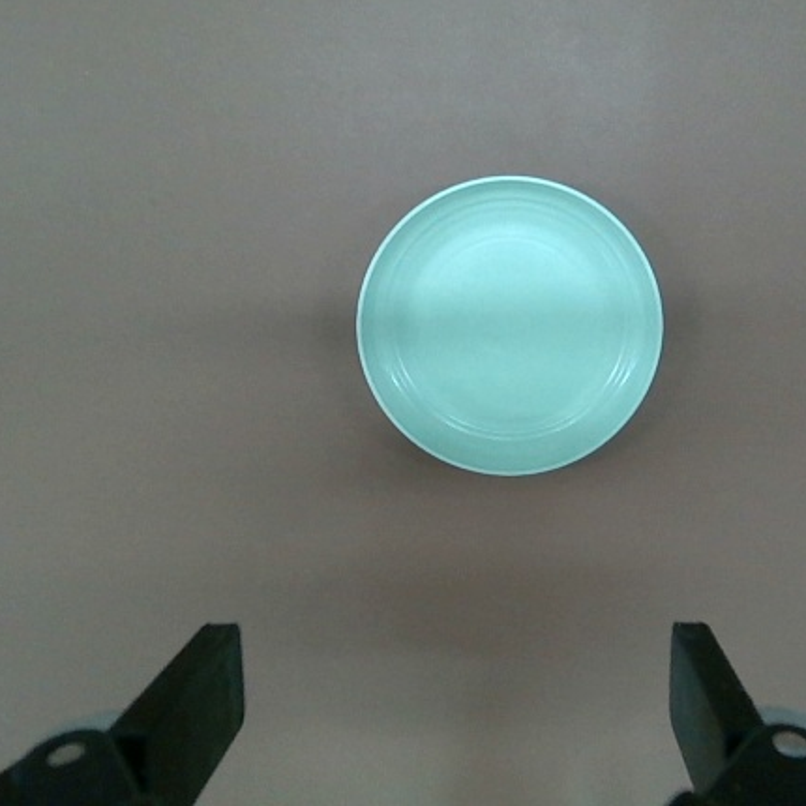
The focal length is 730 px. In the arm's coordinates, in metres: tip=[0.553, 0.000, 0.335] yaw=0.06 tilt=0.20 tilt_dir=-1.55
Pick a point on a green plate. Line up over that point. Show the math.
Green plate: pixel (510, 321)
Where the gripper would land: (491, 315)
Offset right in the picture ≈ 0.013 m
Offset up in the picture ≈ -0.004 m
Picture right, in the arm's axes = (cos(yaw), sin(yaw)) = (cos(0.06), sin(0.06)) = (0.998, 0.060)
Picture up, in the arm's axes = (-sin(yaw), cos(yaw)) = (-0.060, 0.998)
Move = offset right × picture right + offset up × picture up = 0.013 × (0.998, 0.060) + (-0.004) × (-0.060, 0.998) = (0.013, -0.003) m
Goal = tip + move = (0.553, 0.000) + (0.013, -0.003) = (0.566, -0.003) m
Length of the move = √(0.013² + (-0.003)²) = 0.013 m
Lined up already (within 0.02 m)? 0.013 < 0.02, so yes
